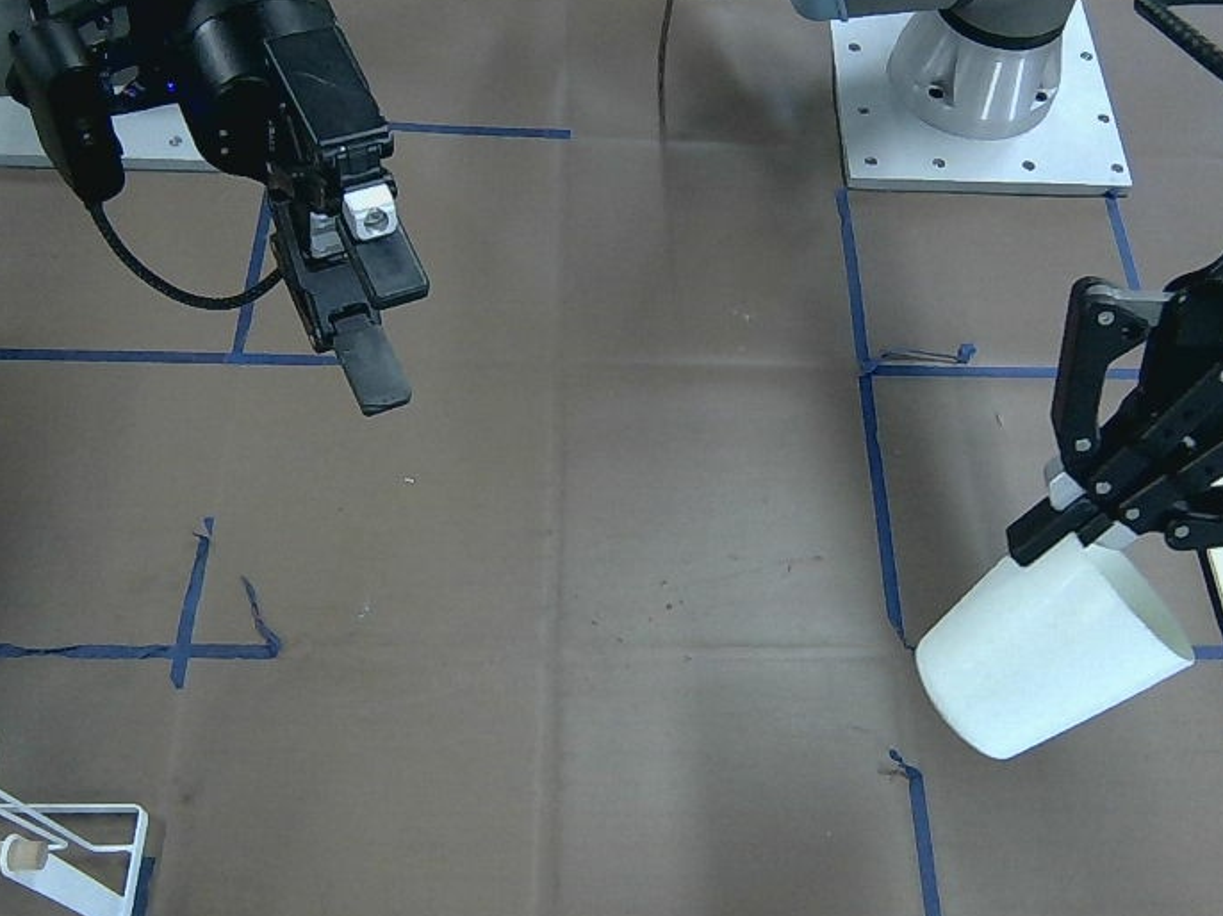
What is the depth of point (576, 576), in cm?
88.3
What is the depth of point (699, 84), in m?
1.119
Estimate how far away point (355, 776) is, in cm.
80.4
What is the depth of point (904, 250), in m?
1.043
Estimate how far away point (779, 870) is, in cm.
78.8
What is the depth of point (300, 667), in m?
0.838
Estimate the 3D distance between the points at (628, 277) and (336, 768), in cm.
45.1
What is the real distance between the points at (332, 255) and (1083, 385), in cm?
30.2
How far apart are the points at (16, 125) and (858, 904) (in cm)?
91.3
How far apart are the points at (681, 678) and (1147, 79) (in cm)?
74.1
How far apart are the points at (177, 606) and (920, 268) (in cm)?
63.8
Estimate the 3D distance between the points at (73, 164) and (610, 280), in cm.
54.5
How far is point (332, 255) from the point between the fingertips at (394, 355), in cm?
6.1
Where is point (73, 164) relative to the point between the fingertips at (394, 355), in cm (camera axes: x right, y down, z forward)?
-13.6, -8.0, 1.9
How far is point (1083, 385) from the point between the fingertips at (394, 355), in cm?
25.9
